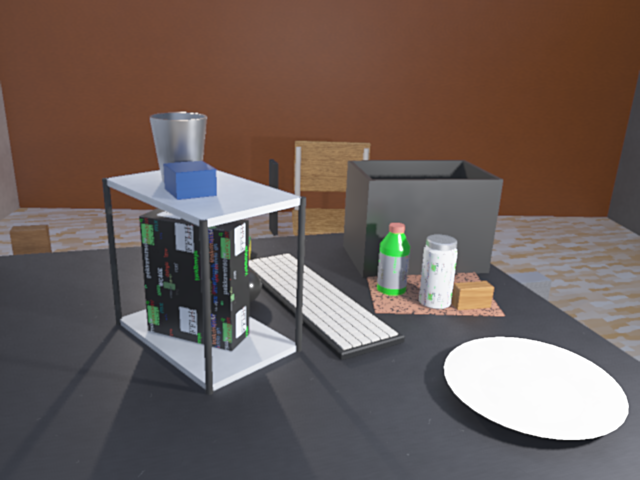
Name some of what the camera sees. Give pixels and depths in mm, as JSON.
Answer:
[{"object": "box", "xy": [182, 278], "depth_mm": 906}, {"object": "keyboard", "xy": [325, 308], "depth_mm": 1061}]

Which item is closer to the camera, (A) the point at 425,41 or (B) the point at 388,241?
(B) the point at 388,241

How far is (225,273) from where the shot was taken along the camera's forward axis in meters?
0.872

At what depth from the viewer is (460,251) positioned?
126.5cm

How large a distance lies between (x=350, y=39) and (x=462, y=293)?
3.582 metres

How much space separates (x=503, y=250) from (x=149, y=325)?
3.487 m

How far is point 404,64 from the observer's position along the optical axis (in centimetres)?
437.3

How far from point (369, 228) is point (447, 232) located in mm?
179

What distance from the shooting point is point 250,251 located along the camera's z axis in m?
1.357

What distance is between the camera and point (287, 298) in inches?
43.10

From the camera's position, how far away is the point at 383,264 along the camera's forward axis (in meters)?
1.148

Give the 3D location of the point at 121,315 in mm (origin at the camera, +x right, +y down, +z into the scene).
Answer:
(-354, 135, 1005)

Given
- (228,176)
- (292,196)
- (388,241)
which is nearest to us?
(292,196)

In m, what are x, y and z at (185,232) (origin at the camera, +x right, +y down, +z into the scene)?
(-0.209, -0.012, 0.875)

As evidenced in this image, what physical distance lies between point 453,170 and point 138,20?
11.546 ft

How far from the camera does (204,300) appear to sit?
772 millimetres

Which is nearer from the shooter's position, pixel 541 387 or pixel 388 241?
pixel 541 387

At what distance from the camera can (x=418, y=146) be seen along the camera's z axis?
4603 mm
